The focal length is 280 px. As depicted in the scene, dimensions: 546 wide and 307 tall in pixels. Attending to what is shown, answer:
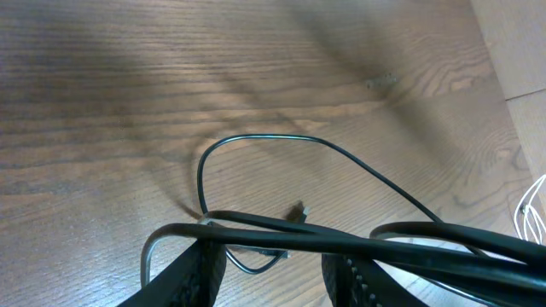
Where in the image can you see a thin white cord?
(531, 209)

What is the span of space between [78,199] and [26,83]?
92mm

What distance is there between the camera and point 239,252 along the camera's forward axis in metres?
0.261

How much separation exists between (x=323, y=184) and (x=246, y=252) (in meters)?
0.122

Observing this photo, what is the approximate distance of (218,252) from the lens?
91 millimetres

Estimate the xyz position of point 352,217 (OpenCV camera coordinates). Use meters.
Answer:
(0.097, 0.079, 0.345)

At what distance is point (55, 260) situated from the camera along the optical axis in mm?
189

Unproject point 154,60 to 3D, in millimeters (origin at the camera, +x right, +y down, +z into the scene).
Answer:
(-110, -85, 252)

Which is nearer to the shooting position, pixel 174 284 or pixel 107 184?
pixel 174 284

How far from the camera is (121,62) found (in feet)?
0.775

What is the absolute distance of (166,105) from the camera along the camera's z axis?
250mm

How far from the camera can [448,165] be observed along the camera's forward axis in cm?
49.4

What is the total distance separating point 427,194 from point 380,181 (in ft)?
0.376

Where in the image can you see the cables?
(358,243)

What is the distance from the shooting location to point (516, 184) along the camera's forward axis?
642 mm

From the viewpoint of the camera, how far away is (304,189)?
1.030 ft

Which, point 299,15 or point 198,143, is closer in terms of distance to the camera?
point 198,143

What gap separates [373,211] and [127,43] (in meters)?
0.337

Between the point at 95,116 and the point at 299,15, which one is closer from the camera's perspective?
the point at 95,116
